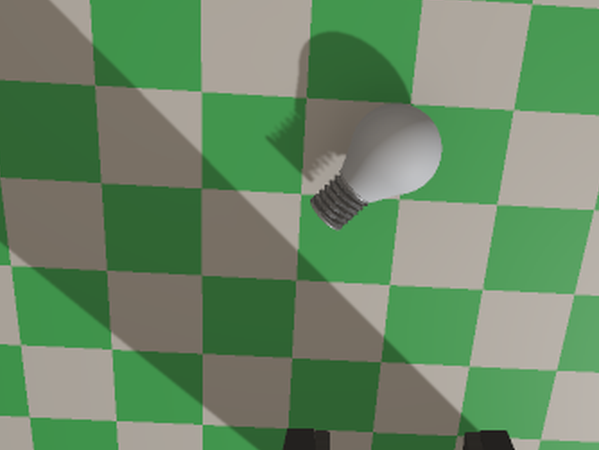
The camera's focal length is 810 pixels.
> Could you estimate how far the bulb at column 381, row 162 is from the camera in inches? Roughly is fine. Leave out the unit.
8
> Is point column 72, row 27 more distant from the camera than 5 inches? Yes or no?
yes
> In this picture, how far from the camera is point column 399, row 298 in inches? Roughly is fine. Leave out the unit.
10
